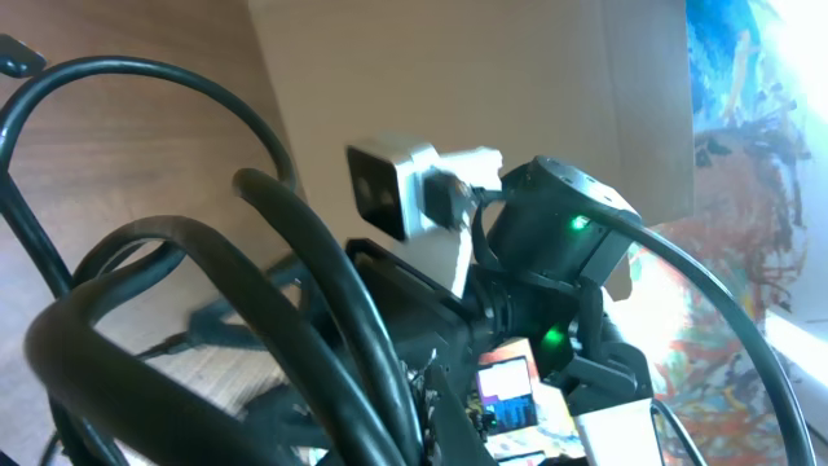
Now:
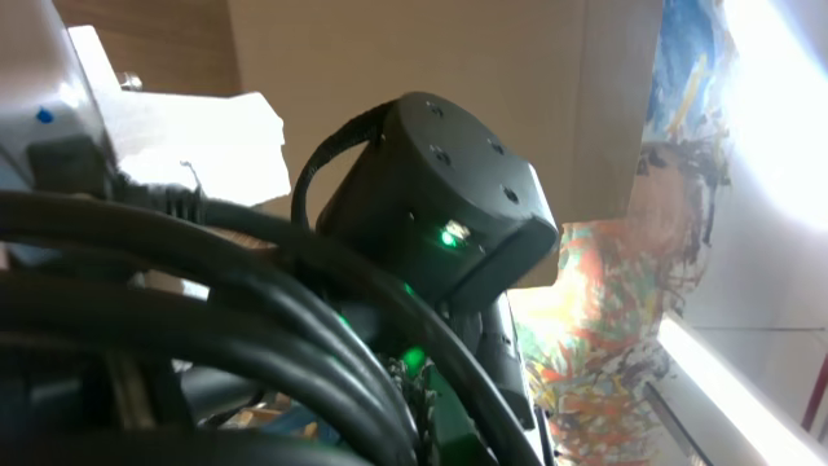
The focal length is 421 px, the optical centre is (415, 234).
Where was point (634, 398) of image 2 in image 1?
[755, 411]
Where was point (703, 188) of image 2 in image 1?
[780, 167]
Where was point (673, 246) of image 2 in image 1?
[759, 235]
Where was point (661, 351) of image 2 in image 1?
[775, 353]
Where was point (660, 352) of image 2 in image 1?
[774, 355]
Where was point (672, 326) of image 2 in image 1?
[780, 324]
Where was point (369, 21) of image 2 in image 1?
[399, 78]
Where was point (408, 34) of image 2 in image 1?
[436, 81]
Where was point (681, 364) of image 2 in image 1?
[801, 365]
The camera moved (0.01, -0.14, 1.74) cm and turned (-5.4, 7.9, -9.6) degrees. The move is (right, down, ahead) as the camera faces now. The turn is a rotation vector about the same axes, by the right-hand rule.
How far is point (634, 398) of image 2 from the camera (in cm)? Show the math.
Match in image 1: (755, 411)
Lens distortion: small
With the camera's turn undone = (755, 411) rotated by (5.4, -7.9, 9.6) degrees = (632, 396)
Shift in x = 632 − 634 = -2 px, too small to triangulate
Depth ≈ 285.2 cm
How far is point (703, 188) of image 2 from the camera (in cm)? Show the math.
Match in image 1: (780, 167)
Lens distortion: small
With the camera's turn undone = (780, 167) rotated by (5.4, -7.9, 9.6) degrees = (701, 187)
Shift in x = 701 − 703 = -2 px, too small to triangulate
Depth ≈ 231.3 cm
